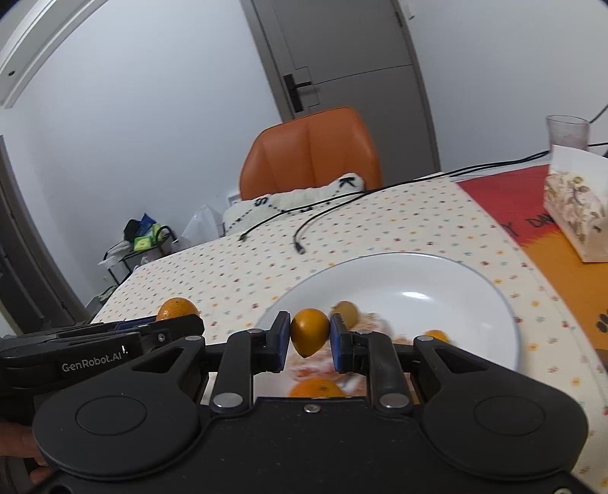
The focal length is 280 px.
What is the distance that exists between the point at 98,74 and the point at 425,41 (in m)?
2.105

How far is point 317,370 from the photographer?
0.638 ft

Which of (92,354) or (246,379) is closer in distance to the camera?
(246,379)

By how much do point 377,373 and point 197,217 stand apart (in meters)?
1.699

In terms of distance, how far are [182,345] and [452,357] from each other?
86mm

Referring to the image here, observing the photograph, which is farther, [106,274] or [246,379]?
[106,274]

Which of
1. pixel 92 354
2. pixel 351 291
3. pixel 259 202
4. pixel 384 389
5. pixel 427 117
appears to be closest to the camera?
pixel 384 389

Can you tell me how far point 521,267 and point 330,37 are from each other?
5.289 feet

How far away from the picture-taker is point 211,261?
478 mm

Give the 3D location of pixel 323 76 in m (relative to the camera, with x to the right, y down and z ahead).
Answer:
(0.064, -0.989, 1.396)

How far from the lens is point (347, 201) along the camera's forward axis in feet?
1.674

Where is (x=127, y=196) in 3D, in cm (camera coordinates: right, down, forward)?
(-136.2, -40.0, 173.8)

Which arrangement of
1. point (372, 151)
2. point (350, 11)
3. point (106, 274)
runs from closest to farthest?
1. point (372, 151)
2. point (350, 11)
3. point (106, 274)

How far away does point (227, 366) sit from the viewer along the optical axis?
2.79 inches

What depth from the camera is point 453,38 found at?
2.783 feet

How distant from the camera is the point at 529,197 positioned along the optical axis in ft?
1.113

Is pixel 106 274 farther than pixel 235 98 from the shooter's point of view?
Yes

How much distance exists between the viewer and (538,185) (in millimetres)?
358

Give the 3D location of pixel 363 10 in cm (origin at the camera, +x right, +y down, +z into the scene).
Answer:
(29.0, -138.2, 117.5)

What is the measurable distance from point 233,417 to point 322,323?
0.263ft

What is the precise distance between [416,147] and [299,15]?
1.078 meters

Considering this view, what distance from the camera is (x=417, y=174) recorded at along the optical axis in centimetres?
167.6

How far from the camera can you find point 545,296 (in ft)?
0.621
